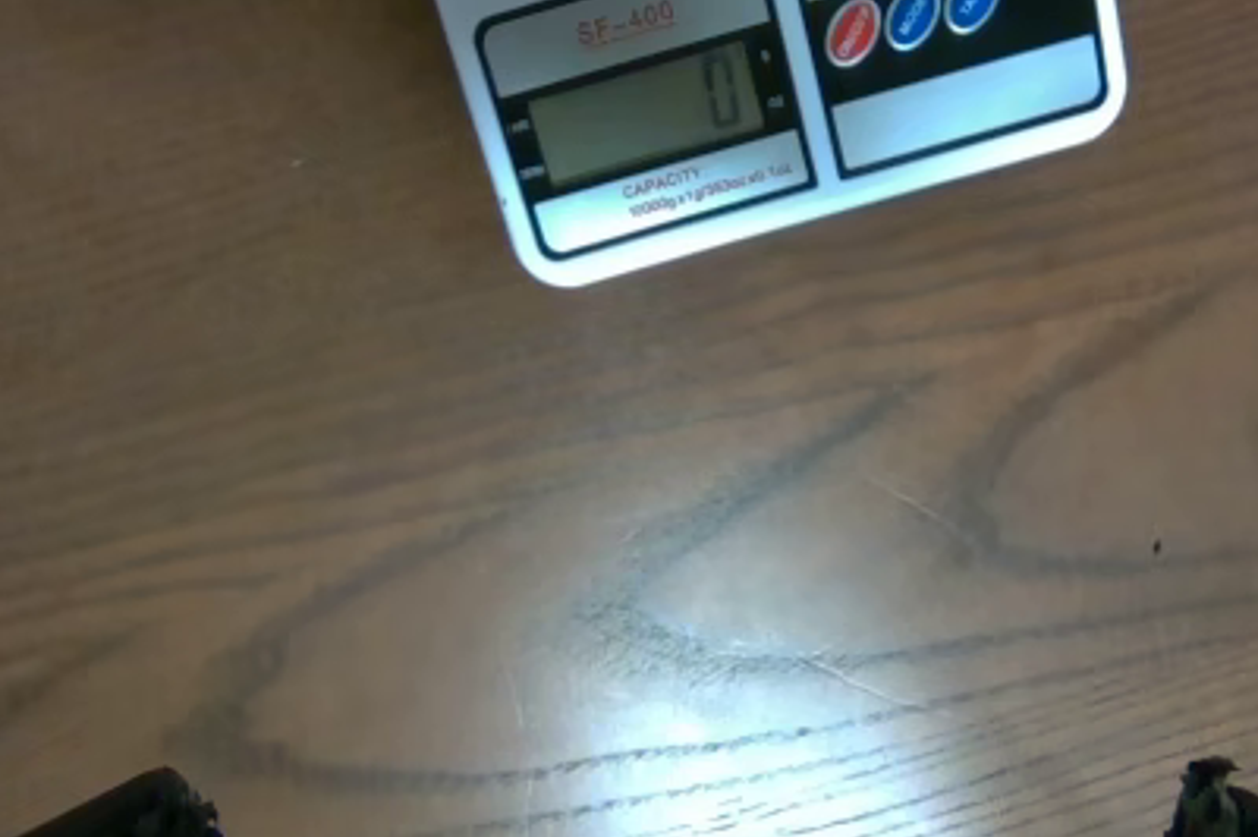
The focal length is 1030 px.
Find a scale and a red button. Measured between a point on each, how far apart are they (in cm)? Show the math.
Scale: at (743, 73), depth ≈ 23.5 cm
Red button: at (857, 26), depth ≈ 23.4 cm
Offset in the image plane ≈ 2.8 cm
Depth offset = 23.5 − 23.4 = 0.1 cm
Total distance = √(offset in the image plane² + depth offset²) = √(2.8² + 0.1²) = 2.8 cm
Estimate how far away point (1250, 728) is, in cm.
28.4
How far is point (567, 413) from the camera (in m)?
0.263
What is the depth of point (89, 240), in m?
0.252
